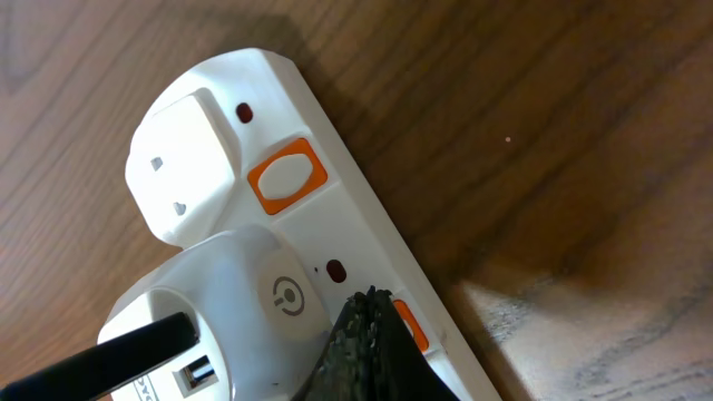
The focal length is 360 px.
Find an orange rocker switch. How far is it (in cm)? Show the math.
Position in the image: (287, 176)
Edge pixels: (256, 195), (316, 157)
Size in pixels = sqrt((316 - 256)^2 + (195 - 157)^2) = 71 px
Actual size: about 2.1 cm
Depth = focal length * actual size / size in pixels = 360 * 2.1 / 71 = 10.6 cm
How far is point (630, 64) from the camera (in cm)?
8.5
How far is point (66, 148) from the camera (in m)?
0.202
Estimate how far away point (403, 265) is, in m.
0.106
